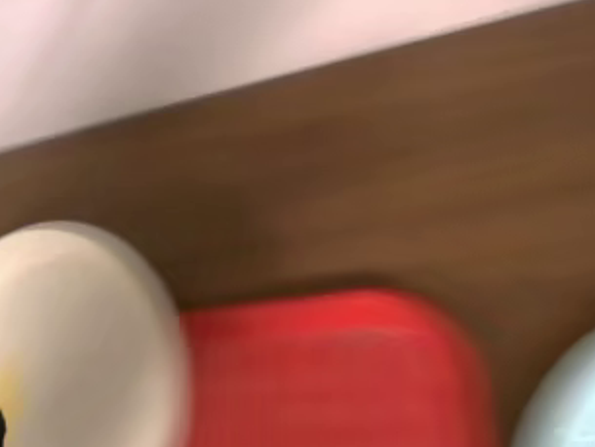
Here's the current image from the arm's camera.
the tray near (334, 405) range from camera:
30.9 cm
measured depth of pixel (160, 332):
33.7 cm
